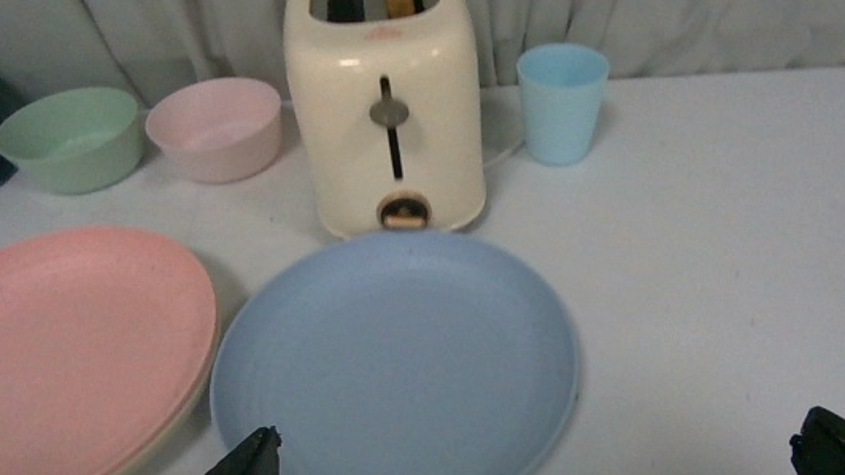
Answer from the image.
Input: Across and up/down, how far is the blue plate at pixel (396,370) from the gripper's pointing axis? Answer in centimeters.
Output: 5.0 cm to the left, 18.4 cm down
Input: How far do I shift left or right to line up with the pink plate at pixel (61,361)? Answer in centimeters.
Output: 28.0 cm to the left
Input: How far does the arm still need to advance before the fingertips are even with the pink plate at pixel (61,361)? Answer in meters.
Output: ~0.268 m
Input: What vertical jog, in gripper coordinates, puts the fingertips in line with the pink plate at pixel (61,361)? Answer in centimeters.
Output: 18.7 cm down
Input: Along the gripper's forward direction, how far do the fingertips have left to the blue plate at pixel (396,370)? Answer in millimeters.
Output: ~255 mm
